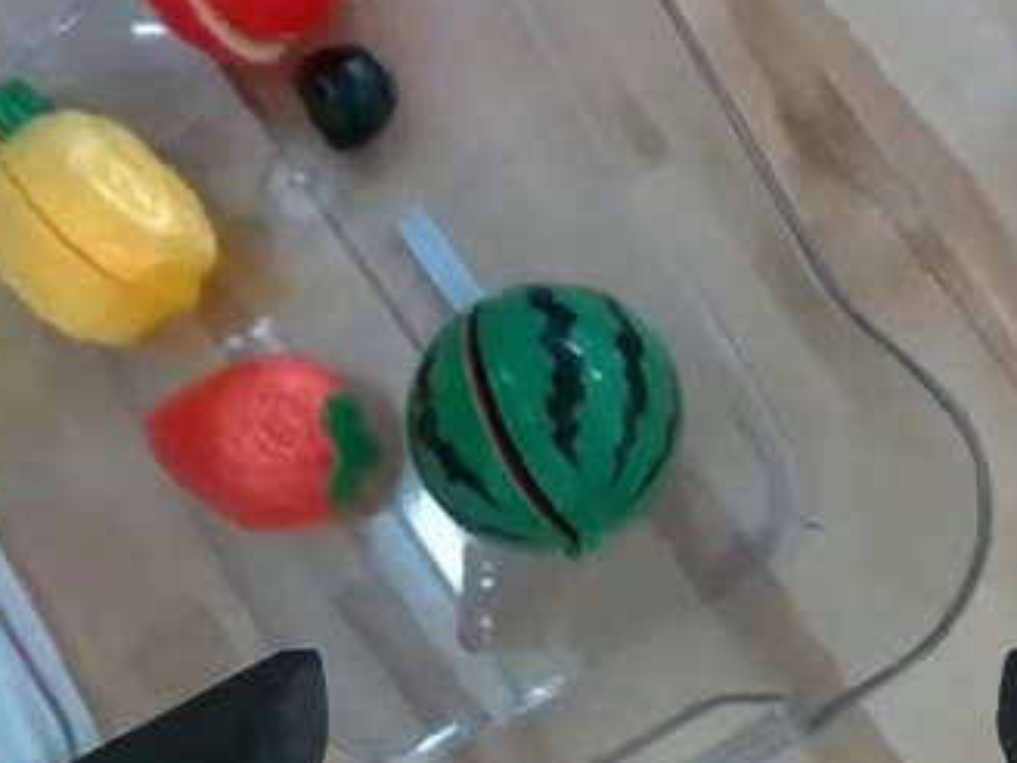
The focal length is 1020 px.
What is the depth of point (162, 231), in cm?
23.5
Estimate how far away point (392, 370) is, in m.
0.271
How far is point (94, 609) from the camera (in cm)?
27.4
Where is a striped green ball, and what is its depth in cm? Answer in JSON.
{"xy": [544, 417], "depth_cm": 20.7}
